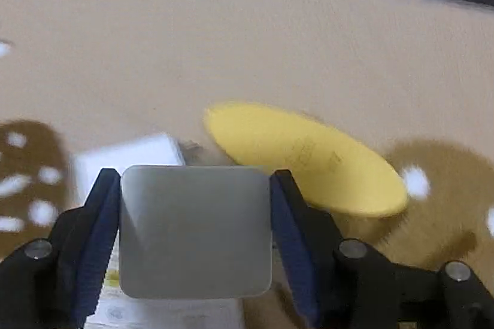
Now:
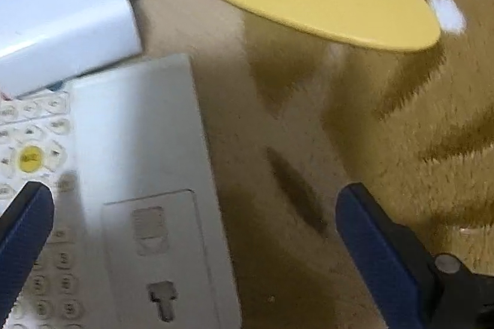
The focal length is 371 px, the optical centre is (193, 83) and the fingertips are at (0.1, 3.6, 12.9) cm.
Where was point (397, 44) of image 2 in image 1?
[372, 211]
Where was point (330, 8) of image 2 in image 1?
[327, 184]
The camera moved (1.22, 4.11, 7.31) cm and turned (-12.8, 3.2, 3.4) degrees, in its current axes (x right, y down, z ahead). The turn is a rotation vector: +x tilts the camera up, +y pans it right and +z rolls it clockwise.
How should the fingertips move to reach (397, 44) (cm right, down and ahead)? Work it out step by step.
Same point in image 1: (372, 211)
Lens distortion: too large to triangulate
Estimated depth ≈ 13.8 cm
Right of the camera ≈ 8.6 cm
Down from the camera ≈ -1.6 cm
From the fingertips = (right, down, depth) - fingertips = (8.6, -1.6, 13.8) - (0.1, 3.6, 12.9) = (8.5, -5.2, 0.9) cm
Would the fingertips close on that exact spot? no
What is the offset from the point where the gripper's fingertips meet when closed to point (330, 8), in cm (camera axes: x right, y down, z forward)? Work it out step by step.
Same point in image 1: (327, 184)
Lens distortion: too large to triangulate
Estimated depth ≈ 14.7 cm
Right of the camera ≈ 5.8 cm
Down from the camera ≈ -3.2 cm
From the fingertips = (right, down, depth) - fingertips = (5.8, -3.2, 14.7) - (0.1, 3.6, 12.9) = (5.7, -6.8, 1.8) cm
Would the fingertips close on that exact spot? no
